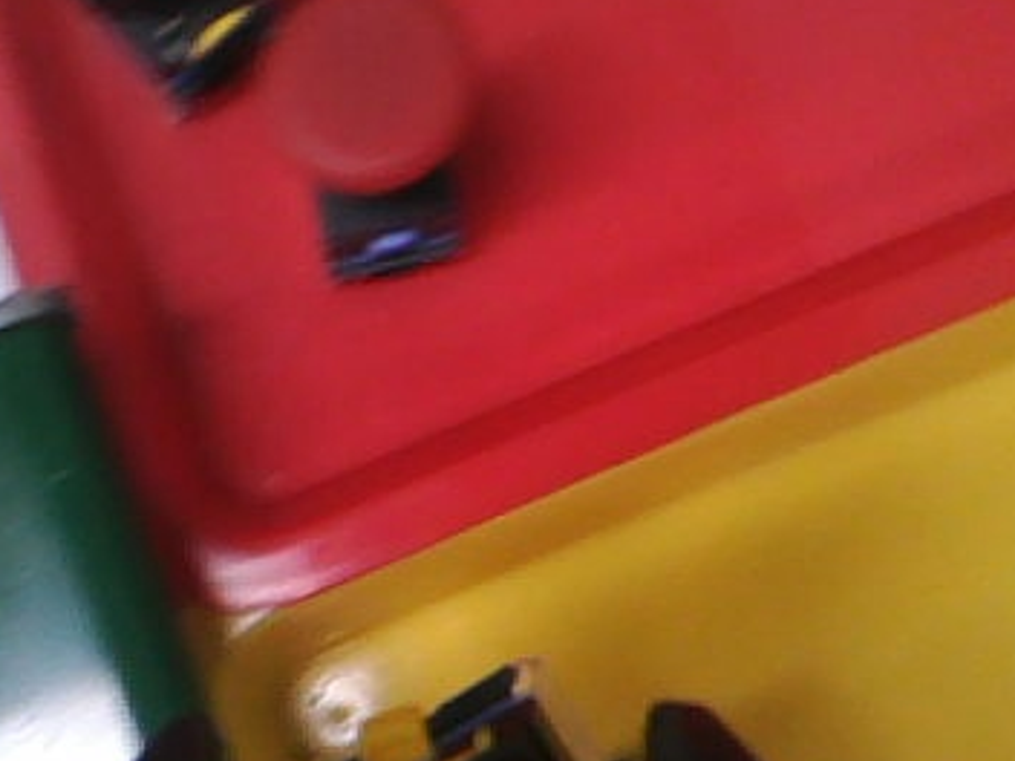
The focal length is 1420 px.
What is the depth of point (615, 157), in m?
0.32
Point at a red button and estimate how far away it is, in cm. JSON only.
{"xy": [367, 67], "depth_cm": 25.1}
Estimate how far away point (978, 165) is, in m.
0.33
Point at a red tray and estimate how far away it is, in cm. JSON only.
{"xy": [849, 59], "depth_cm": 32.8}
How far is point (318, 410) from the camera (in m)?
0.32
